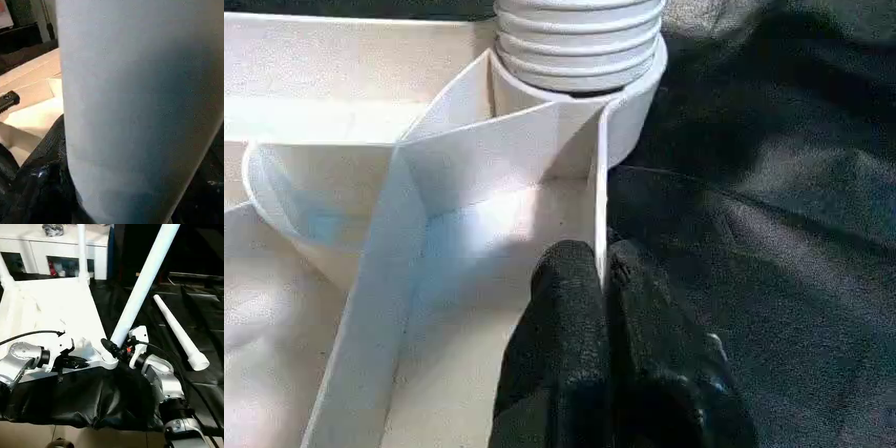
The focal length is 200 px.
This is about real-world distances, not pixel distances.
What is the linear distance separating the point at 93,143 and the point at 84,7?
0.112 feet

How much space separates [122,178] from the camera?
60 mm

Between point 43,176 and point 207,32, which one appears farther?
point 43,176

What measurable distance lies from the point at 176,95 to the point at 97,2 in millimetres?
26

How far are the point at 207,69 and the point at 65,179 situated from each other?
2.18 inches

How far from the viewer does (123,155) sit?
0.056m

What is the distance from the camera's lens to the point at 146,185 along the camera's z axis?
6.1 centimetres

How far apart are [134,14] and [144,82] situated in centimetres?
1.4

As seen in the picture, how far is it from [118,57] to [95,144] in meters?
0.025

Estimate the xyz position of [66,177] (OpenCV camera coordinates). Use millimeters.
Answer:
(-16, 23, 70)

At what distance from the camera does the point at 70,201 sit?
2.85 inches

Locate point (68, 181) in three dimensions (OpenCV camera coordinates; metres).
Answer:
(-0.015, 0.024, 0.070)

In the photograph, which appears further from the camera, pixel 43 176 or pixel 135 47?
pixel 43 176

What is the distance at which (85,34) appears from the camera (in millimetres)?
45

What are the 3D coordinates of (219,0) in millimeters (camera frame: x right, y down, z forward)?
(20, -21, 39)

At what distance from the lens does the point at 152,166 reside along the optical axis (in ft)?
0.189

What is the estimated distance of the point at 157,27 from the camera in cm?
4.1

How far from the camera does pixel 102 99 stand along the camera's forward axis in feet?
0.166

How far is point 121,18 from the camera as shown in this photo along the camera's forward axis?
4.1 cm

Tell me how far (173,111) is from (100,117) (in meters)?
0.018
